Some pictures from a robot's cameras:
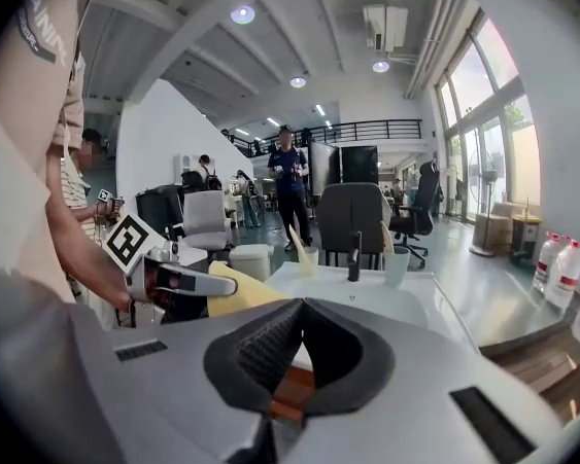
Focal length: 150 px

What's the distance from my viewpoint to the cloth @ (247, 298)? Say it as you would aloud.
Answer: Twenty-two centimetres
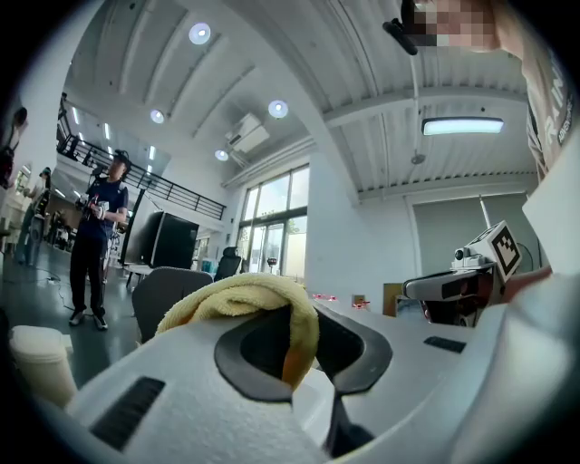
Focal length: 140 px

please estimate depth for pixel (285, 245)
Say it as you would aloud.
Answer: Three hundred ninety-one centimetres
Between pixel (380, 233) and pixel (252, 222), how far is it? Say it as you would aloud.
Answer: Four hundred nineteen centimetres
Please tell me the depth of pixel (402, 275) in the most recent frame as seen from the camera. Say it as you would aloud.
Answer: Two hundred six centimetres
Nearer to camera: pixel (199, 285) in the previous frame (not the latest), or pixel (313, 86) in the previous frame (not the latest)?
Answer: Pixel (199, 285) in the previous frame (not the latest)
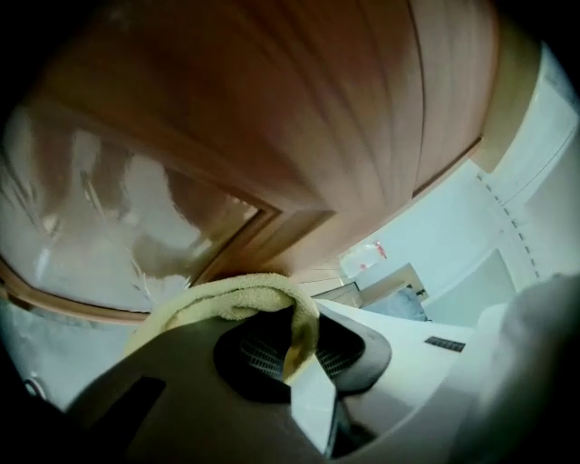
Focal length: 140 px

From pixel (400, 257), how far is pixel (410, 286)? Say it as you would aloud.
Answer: Sixty-seven centimetres
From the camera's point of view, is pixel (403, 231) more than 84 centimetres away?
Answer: Yes
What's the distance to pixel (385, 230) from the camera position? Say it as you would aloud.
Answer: Two hundred five centimetres
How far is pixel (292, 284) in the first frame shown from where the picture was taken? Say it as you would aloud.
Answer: Fifty-four centimetres
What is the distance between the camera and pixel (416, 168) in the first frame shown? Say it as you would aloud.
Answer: Four hundred fifty-four centimetres
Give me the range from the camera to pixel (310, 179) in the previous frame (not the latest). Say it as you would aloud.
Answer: Three hundred eighty-three centimetres
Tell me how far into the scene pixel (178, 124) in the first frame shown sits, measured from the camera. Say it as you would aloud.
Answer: Two hundred sixty-five centimetres
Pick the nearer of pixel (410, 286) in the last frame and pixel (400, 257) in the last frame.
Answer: Pixel (410, 286) in the last frame
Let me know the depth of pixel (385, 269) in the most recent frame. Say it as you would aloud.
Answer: One hundred ninety-three centimetres
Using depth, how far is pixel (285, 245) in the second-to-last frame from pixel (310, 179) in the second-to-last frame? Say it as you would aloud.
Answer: Two hundred four centimetres
